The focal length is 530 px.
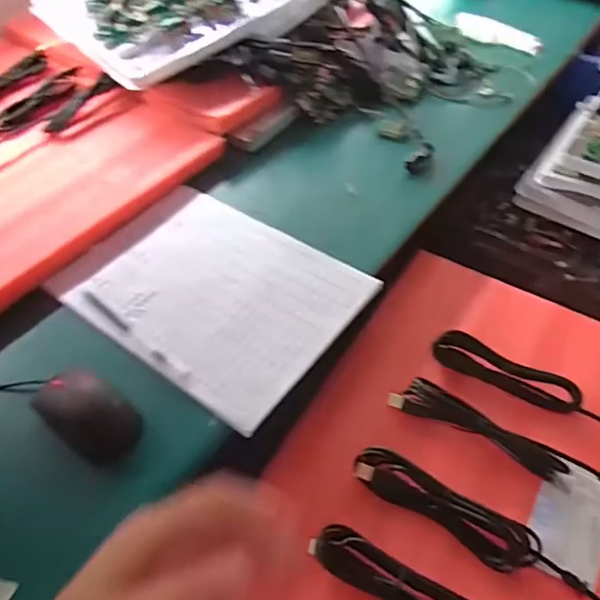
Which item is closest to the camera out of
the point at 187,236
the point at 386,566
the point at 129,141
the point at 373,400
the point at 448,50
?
the point at 386,566

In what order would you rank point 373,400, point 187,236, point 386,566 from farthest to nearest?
point 187,236 > point 373,400 > point 386,566

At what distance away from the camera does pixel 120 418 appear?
0.445 metres

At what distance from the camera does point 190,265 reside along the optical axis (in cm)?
57.1

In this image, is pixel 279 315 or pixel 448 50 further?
pixel 448 50

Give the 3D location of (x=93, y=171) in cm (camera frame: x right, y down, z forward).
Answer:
(-25.6, -15.9, 66.0)

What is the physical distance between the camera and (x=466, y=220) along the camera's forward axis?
76.0 centimetres

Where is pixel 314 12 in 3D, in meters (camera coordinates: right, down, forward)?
(0.021, -0.424, 0.787)

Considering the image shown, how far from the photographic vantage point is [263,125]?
0.709 metres

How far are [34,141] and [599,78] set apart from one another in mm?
808

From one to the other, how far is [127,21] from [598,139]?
2.047ft

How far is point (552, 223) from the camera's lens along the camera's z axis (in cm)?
72.3

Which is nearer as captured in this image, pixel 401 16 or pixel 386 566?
pixel 386 566

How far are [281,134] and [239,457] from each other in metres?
0.449

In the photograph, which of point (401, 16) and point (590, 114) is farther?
point (401, 16)

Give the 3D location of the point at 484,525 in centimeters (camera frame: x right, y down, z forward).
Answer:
(14.8, 18.1, 42.9)

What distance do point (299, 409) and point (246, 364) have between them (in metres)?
0.070

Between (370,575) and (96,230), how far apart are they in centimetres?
43.5

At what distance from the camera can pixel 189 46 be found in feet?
2.252

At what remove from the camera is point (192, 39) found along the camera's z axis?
2.282ft

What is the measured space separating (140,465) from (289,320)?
0.188 meters

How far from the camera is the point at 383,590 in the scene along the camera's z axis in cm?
41.0

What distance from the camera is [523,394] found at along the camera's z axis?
1.706 feet
